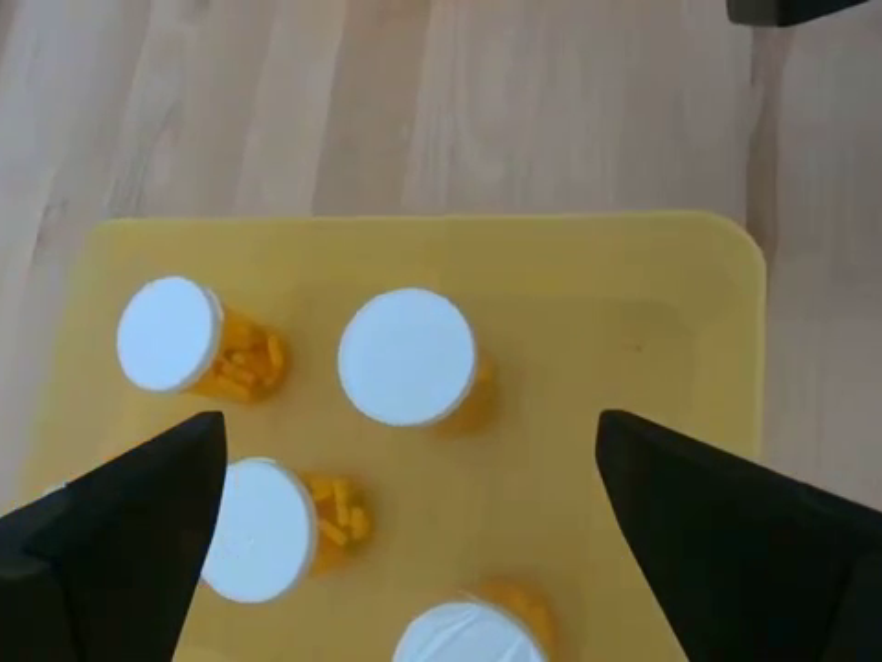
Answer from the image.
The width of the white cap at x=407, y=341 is 4.4 centimetres.
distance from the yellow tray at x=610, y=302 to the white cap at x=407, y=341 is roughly 9.6 centimetres
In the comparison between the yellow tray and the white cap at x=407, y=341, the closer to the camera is the white cap.
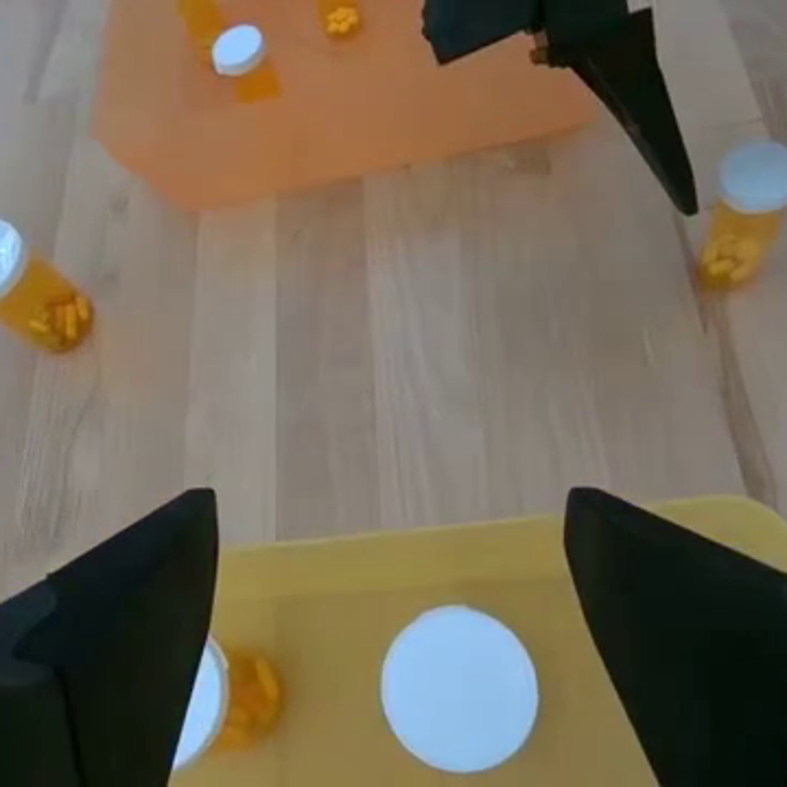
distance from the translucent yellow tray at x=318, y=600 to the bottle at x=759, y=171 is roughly 22.8 centimetres
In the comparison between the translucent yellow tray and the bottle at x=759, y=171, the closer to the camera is the bottle.
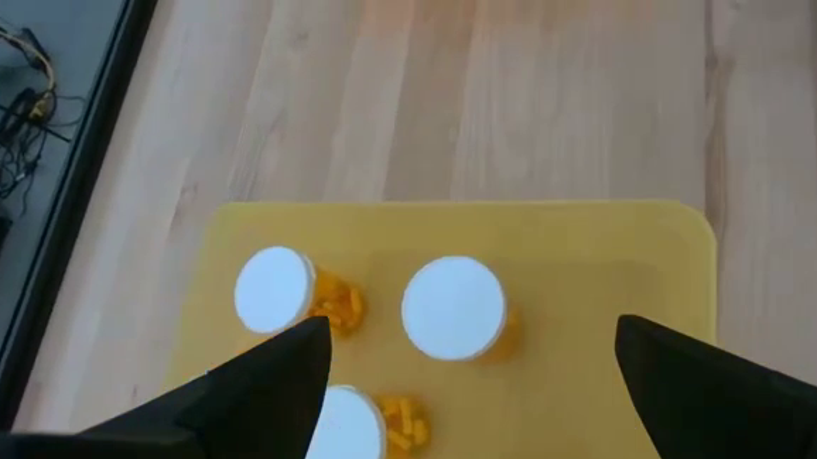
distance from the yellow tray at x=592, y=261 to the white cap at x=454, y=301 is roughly 9.2 centimetres
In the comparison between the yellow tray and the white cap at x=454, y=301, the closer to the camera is the white cap.
